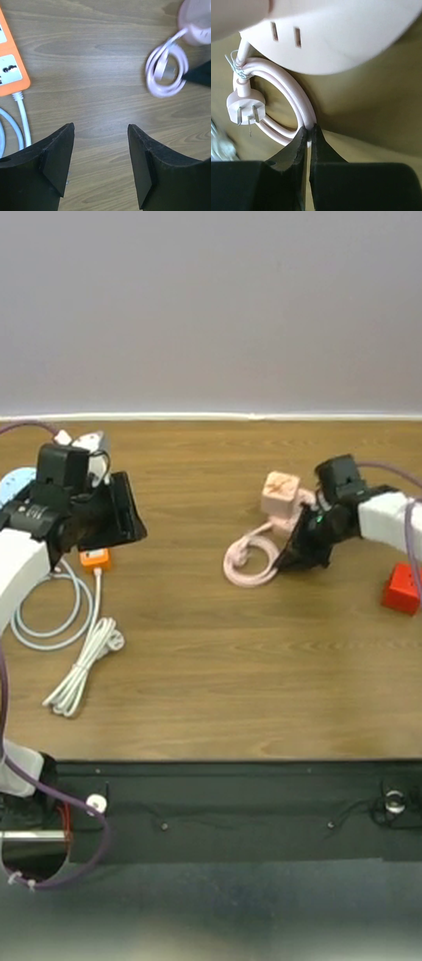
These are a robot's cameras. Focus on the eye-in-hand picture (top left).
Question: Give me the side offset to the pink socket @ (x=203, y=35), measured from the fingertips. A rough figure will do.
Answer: 19 centimeters right, more or less.

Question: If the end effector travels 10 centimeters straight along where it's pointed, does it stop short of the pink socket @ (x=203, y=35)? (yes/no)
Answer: yes

